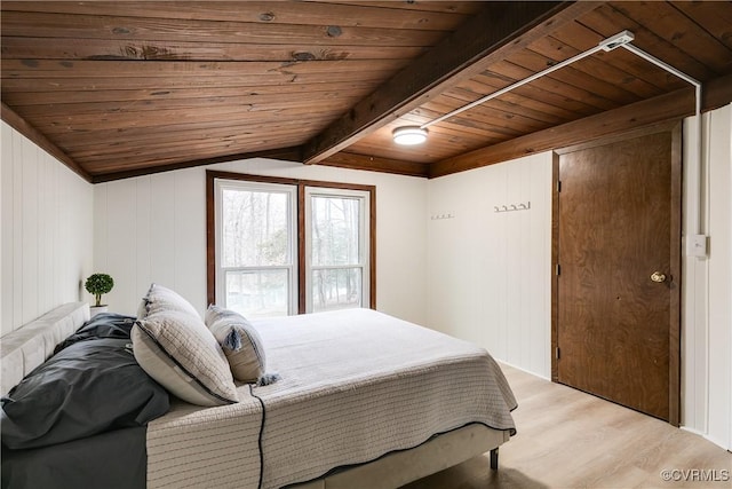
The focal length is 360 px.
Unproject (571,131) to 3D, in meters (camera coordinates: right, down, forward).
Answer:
(1.83, -1.01, 3.25)

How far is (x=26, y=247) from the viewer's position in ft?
5.68

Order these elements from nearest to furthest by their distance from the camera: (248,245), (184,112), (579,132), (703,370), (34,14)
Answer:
(34,14) < (184,112) < (703,370) < (579,132) < (248,245)

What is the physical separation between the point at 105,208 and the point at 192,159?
2.78 feet

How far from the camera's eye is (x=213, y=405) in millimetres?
1489

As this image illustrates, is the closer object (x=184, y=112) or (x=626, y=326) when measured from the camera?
(x=184, y=112)

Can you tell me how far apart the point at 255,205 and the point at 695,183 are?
12.2 ft

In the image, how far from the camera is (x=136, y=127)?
7.16 ft

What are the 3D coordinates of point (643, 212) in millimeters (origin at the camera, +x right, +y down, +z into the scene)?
(2129, -246, 2795)

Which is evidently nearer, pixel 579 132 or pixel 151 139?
pixel 151 139

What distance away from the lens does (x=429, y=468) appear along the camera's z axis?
188 cm

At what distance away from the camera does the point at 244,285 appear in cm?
384

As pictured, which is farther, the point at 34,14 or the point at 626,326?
the point at 626,326

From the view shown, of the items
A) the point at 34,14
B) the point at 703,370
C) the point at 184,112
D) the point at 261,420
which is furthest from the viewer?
the point at 703,370

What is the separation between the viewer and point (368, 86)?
91.1 inches

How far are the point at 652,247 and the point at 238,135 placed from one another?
3.33 meters

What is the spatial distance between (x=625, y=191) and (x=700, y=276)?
0.79 meters

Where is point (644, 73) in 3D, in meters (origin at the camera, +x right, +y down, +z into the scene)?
(1.79, -1.09, 2.34)

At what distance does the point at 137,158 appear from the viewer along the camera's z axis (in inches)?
114

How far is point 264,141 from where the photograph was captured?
3.37 metres

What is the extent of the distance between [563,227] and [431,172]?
79.3 inches

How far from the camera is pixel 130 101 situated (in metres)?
1.77

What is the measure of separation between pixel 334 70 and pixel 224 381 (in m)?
1.63
